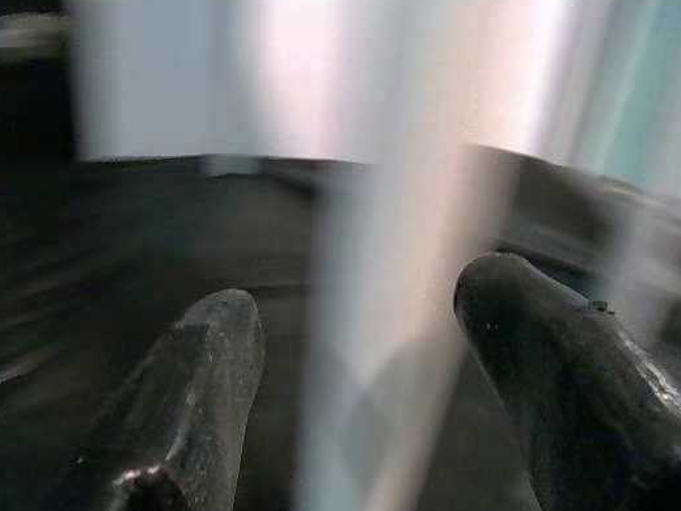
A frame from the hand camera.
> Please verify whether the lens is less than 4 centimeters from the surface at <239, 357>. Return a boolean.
False
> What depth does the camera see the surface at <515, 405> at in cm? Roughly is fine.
I'd estimate 8 centimeters.
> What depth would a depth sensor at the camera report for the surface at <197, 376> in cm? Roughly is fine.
Approximately 7 centimeters.
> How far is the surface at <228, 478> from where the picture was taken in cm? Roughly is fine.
The depth is 8 centimeters.
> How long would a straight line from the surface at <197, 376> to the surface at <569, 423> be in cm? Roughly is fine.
5 centimeters or so.
